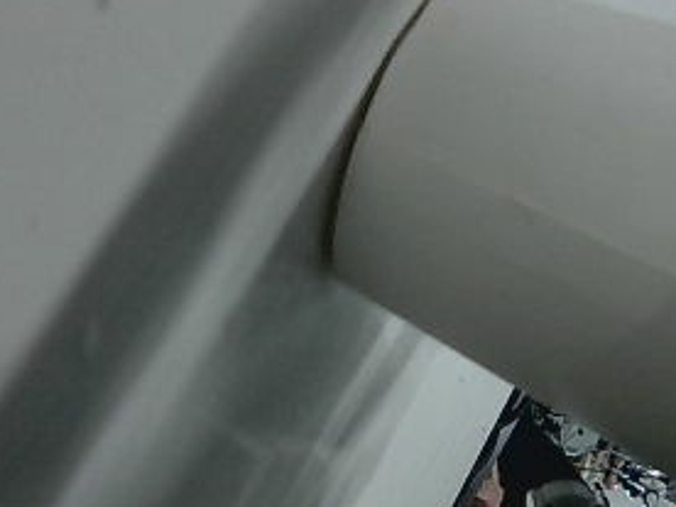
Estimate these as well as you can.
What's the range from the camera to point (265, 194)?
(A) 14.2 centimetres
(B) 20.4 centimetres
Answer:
(A) 14.2 centimetres
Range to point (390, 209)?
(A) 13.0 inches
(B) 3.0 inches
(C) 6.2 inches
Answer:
(C) 6.2 inches
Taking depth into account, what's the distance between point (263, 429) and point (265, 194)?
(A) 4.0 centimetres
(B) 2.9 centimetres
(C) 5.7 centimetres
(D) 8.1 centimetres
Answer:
(C) 5.7 centimetres
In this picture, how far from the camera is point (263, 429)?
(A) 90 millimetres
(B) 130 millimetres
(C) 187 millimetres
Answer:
(C) 187 millimetres
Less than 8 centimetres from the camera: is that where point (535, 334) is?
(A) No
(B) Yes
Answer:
(A) No
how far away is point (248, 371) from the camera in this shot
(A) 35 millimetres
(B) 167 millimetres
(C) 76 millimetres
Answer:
(B) 167 millimetres
